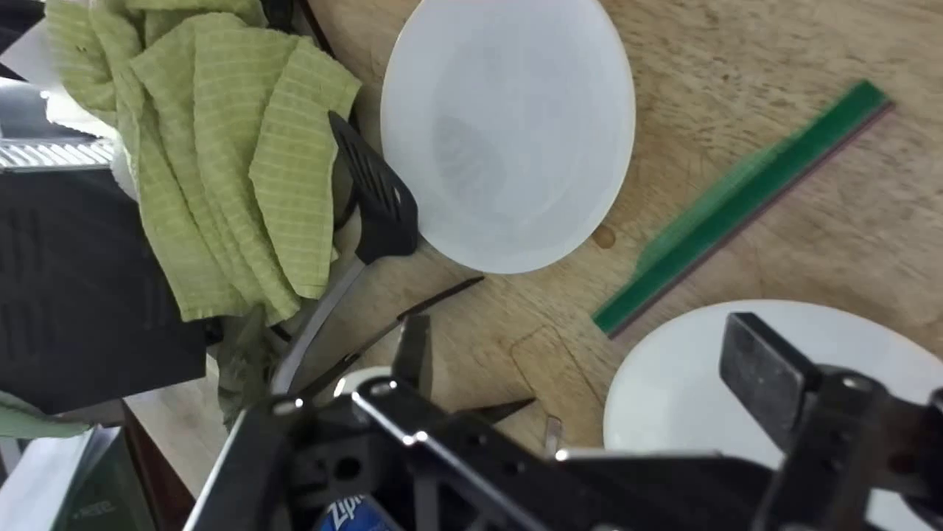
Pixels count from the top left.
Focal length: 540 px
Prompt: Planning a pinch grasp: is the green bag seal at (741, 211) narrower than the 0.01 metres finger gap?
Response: no

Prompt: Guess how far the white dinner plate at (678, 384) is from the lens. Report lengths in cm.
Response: Somewhere near 27.7 centimetres.

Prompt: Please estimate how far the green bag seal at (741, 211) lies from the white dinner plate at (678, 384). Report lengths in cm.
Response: roughly 9.2 centimetres

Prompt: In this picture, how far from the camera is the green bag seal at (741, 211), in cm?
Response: It's about 25.3 centimetres away.

